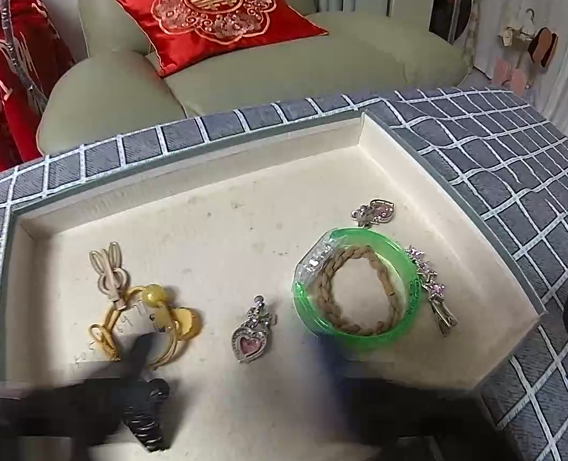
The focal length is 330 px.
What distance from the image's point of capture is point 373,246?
0.20 meters

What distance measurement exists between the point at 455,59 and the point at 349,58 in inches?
12.05

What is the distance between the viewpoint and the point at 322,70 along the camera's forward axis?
587 mm

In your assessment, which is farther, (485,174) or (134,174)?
(485,174)

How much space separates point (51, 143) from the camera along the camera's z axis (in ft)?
1.30

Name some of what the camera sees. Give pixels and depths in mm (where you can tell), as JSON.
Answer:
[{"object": "braided band", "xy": [361, 293]}, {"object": "yellow hair tie", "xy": [146, 323]}, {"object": "checked table", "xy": [500, 157], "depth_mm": 293}, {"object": "cream tray", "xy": [436, 200], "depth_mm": 221}, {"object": "heart pendant", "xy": [252, 337], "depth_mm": 164}, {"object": "silver hairpin", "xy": [433, 296], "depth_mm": 186}]

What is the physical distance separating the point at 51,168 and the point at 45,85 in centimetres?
82.1

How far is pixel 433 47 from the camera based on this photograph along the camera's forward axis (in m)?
0.67

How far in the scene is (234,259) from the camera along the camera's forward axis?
0.655ft

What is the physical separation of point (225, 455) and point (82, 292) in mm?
130

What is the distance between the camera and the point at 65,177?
24.8 cm

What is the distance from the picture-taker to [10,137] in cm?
49.9

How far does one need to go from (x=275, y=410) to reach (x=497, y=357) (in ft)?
0.45

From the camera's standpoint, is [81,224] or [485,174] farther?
[485,174]

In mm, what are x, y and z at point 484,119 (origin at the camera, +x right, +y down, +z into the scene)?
(259, -135, 347)

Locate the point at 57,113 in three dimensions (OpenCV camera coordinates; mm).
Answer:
(-374, -199, 434)

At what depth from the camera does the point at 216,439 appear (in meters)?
0.13

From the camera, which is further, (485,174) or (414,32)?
(414,32)
